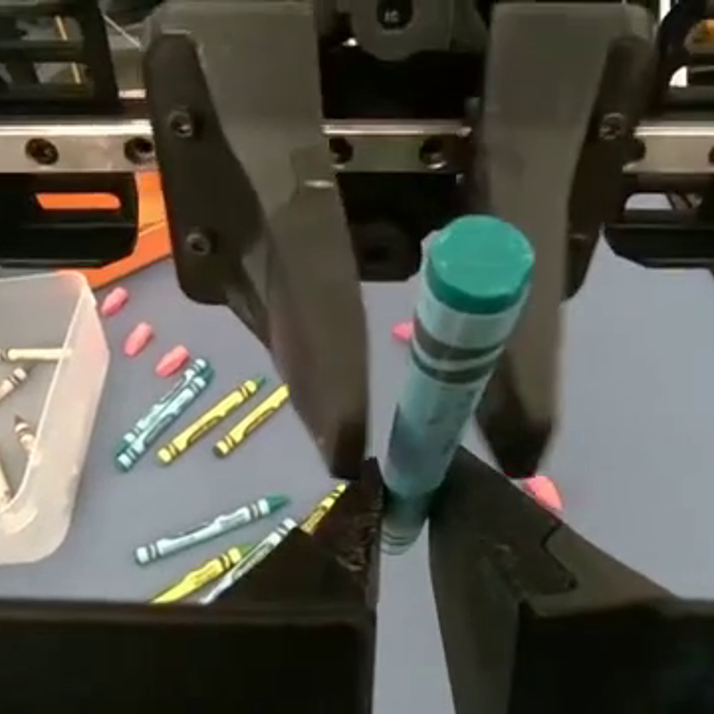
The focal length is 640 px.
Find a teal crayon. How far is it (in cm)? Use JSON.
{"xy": [169, 407], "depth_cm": 42.1}
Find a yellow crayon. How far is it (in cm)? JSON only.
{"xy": [248, 387], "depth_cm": 42.4}
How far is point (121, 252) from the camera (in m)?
0.157
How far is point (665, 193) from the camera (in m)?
0.153
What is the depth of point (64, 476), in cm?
37.2
